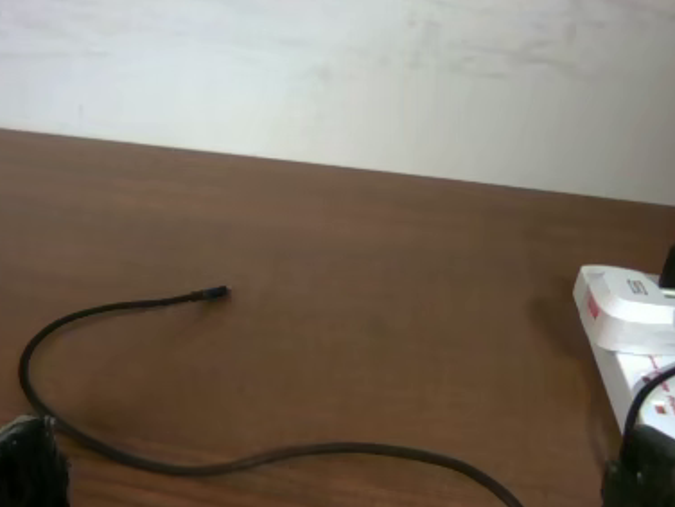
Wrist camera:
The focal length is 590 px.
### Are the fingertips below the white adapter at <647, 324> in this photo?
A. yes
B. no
A. yes

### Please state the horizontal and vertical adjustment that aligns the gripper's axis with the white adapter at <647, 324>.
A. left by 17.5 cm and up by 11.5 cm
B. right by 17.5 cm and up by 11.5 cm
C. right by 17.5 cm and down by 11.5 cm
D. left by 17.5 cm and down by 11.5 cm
C. right by 17.5 cm and down by 11.5 cm

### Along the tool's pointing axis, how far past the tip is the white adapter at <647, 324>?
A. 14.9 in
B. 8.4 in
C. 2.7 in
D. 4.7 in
B. 8.4 in

